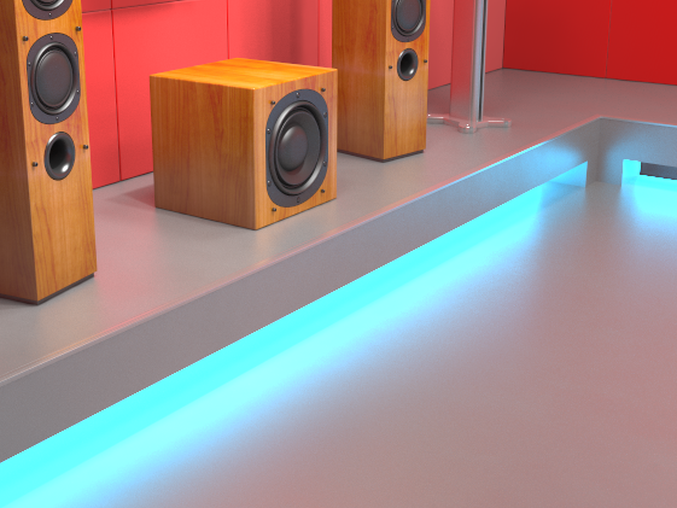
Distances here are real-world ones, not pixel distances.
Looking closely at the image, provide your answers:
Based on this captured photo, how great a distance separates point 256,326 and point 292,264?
18 centimetres

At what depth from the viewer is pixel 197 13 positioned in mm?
3235

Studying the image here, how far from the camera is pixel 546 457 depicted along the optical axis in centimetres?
214

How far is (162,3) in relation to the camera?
3.11 metres

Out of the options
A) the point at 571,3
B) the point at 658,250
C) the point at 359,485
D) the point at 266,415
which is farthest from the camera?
the point at 571,3

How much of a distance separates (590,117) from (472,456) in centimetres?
216

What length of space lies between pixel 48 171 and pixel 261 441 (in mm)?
696

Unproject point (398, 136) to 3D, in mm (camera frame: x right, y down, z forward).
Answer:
(188, -367, 3352)

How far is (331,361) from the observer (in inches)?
100

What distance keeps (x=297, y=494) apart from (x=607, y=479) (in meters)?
0.59

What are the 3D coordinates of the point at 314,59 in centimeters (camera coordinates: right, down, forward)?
(-9, -69, 379)

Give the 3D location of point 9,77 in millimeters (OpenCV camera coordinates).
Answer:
(-640, -342, 2039)

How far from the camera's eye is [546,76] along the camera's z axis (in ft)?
15.9

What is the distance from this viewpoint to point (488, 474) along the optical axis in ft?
6.80

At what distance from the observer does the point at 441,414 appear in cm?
230

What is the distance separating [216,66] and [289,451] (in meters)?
1.17

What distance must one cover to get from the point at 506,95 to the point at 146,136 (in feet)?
5.88

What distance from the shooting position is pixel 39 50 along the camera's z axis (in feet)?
6.77

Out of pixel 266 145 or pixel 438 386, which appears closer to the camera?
pixel 438 386

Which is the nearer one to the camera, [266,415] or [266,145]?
[266,415]

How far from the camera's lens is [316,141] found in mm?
2824

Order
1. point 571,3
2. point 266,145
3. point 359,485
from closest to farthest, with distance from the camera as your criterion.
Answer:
point 359,485, point 266,145, point 571,3

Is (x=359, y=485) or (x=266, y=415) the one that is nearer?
(x=359, y=485)
